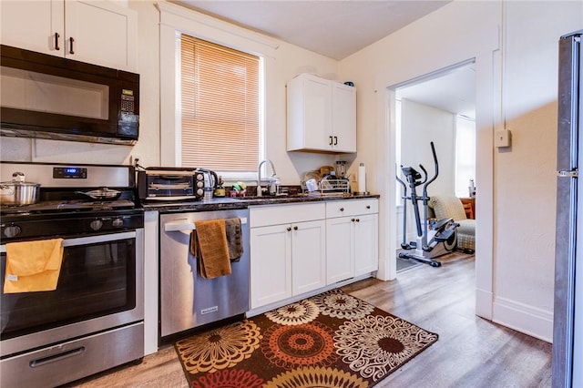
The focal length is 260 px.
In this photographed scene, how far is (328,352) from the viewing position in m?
1.69

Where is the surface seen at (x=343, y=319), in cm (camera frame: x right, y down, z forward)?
(42, 101, 210)

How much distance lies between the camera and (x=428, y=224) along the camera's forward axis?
4.24 metres

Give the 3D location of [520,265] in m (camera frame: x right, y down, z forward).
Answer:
(1.70, 0.53, 1.93)

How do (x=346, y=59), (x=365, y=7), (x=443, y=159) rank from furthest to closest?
(x=443, y=159) → (x=346, y=59) → (x=365, y=7)

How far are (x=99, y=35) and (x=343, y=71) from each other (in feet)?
8.65

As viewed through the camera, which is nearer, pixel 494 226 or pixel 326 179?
pixel 494 226

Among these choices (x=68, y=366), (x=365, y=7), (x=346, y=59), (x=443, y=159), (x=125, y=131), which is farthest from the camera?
(x=443, y=159)

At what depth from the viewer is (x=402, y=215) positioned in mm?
4539

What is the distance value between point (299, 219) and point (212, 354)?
1177 millimetres

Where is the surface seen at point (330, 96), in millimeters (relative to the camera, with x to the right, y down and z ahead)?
(442, -1117, 2961)

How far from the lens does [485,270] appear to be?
6.92 ft

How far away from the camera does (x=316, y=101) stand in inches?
113

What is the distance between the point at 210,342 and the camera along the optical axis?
1812 millimetres

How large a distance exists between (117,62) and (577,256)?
2.77 metres

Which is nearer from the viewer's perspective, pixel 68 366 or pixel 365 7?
pixel 68 366

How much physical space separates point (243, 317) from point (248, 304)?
0.47ft

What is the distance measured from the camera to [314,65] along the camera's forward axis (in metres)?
3.23

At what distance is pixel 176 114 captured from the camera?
2.36m

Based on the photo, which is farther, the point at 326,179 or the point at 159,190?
the point at 326,179

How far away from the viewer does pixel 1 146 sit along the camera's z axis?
5.62 ft

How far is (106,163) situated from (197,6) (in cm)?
160

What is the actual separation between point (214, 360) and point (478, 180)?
239 centimetres
